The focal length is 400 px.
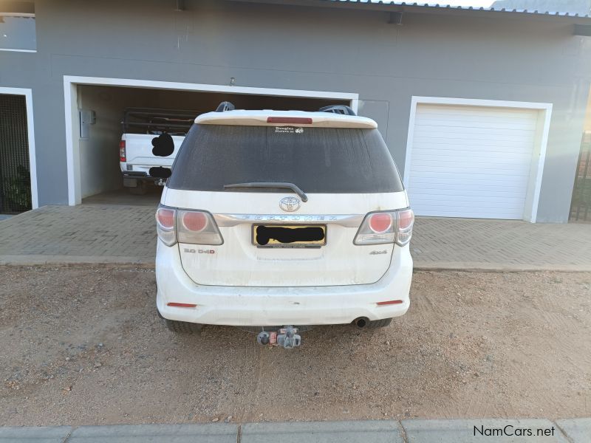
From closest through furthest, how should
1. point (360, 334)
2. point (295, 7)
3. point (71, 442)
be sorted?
1. point (71, 442)
2. point (360, 334)
3. point (295, 7)

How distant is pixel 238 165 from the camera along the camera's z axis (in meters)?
2.66

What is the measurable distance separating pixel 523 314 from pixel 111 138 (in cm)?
1077

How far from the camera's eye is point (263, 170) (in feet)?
8.69

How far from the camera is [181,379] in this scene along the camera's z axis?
9.80ft

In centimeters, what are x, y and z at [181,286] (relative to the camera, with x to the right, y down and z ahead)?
(-74, 42, 260)

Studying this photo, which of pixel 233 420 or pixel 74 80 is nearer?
pixel 233 420

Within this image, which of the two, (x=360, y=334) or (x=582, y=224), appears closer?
(x=360, y=334)

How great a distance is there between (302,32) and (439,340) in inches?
261

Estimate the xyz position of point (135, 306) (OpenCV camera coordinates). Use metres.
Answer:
(-1.63, 0.86, 4.09)

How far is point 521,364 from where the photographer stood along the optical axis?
3285mm

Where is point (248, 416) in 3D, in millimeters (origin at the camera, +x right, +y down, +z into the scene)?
(-307, 1274, 2629)

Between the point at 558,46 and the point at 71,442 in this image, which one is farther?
the point at 558,46

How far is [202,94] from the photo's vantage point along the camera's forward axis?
1475 centimetres

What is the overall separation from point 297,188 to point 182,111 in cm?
926

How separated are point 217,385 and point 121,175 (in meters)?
10.9

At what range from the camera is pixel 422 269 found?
17.3 feet

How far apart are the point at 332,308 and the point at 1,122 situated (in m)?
9.46

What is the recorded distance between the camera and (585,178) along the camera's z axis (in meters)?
9.25

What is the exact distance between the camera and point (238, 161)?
2.67 meters

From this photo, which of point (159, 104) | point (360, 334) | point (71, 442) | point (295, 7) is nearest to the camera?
point (71, 442)

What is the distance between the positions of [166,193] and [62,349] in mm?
1734

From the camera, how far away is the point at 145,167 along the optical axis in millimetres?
9906
